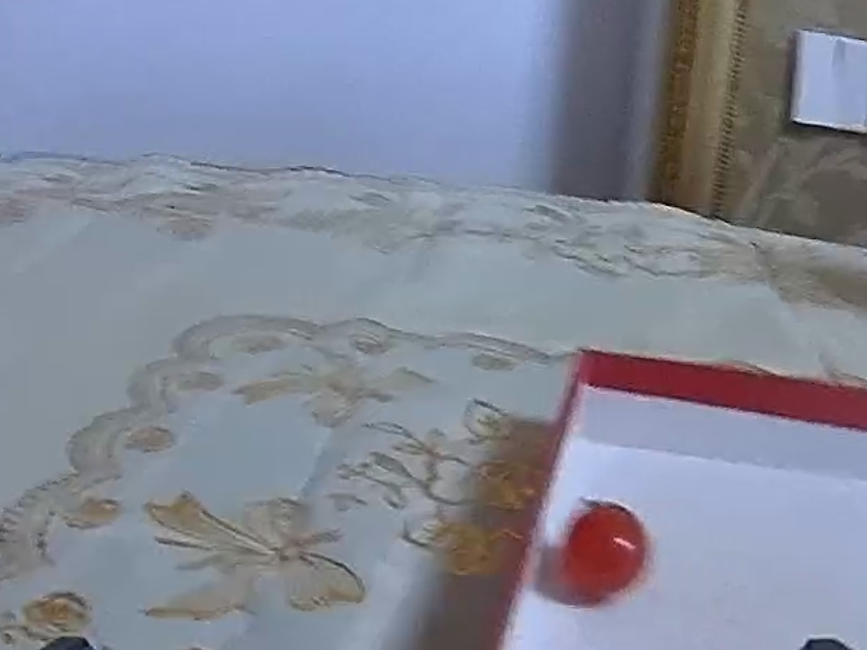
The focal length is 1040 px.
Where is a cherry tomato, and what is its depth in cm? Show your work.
Position in the image: (607, 547)
Opposite edges: (583, 602), (623, 507)
Size in pixels = √((623 − 583)² + (602 − 507)²) = 103 px
Physical size ≈ 2.8 cm
Distance from the camera = focal length × physical size ÷ size in pixels = 1040 × 2.8 ÷ 103 = 28.3 cm
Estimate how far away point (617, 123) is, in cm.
102.3
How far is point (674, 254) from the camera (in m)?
0.627
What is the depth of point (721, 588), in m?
0.292
